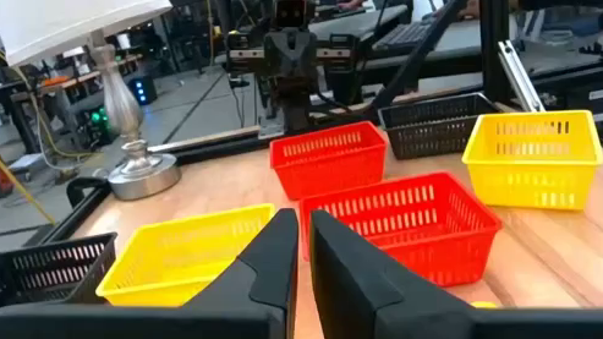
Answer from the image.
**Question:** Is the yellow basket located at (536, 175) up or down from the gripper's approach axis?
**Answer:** Down

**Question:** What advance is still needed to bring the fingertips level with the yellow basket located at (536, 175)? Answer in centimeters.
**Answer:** 25 cm

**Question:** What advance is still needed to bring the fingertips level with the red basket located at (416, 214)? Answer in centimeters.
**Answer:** 26 cm

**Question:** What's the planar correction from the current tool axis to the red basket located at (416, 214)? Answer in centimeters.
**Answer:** Right 14 cm, then down 13 cm

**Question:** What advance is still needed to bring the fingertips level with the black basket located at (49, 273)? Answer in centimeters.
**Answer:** 28 cm

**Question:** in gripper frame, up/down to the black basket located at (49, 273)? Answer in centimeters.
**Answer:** Down 21 cm

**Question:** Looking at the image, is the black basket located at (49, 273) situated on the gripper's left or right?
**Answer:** Left

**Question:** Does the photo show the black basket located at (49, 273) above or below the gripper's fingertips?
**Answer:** Below

